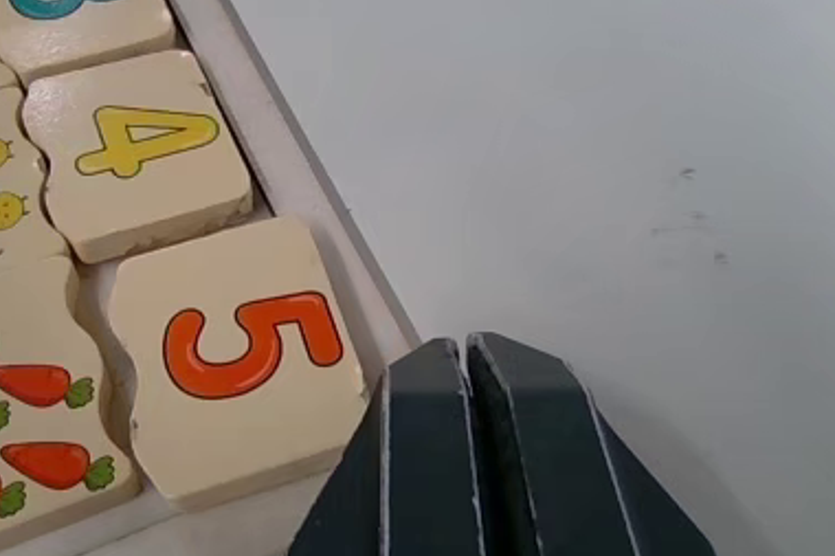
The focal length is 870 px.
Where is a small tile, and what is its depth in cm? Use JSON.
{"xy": [231, 328], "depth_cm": 11.1}
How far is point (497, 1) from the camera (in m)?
0.15
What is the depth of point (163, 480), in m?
0.10
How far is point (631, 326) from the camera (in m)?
0.12
